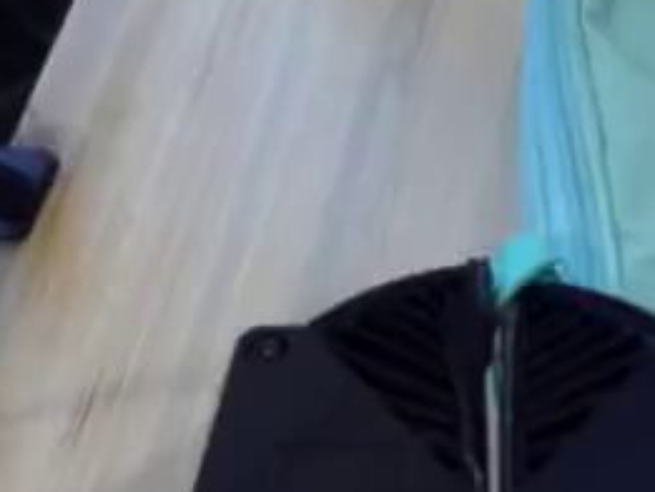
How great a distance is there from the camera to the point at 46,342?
42.8 cm

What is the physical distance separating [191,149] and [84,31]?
0.393ft

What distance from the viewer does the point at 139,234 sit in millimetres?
425

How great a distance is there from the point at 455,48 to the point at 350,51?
0.052m

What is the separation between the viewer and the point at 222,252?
398mm

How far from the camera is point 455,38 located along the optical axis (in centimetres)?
37.8

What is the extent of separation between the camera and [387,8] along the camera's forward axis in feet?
1.321

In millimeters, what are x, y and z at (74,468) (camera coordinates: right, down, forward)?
(-99, 88, 394)

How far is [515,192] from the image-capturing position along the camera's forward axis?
336mm

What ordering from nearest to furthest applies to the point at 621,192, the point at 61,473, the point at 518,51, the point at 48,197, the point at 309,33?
the point at 621,192 → the point at 518,51 → the point at 61,473 → the point at 309,33 → the point at 48,197

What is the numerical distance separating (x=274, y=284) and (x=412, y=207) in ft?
0.212

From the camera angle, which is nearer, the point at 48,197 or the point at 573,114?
the point at 573,114

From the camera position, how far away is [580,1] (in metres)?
0.247

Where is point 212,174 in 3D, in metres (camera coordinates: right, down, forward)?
(-0.049, -0.032, 0.417)

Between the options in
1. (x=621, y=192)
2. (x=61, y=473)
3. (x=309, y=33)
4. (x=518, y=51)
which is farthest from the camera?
(x=309, y=33)

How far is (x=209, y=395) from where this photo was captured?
0.373m

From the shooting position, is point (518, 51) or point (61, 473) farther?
point (61, 473)

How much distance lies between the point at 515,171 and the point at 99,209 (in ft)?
0.666

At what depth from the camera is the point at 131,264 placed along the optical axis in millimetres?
421

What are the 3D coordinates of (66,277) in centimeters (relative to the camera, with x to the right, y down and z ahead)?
(-11.4, 1.3, 43.8)

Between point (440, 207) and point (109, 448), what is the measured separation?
16.3 centimetres

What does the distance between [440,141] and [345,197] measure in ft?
0.148

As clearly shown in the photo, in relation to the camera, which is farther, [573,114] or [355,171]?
[355,171]
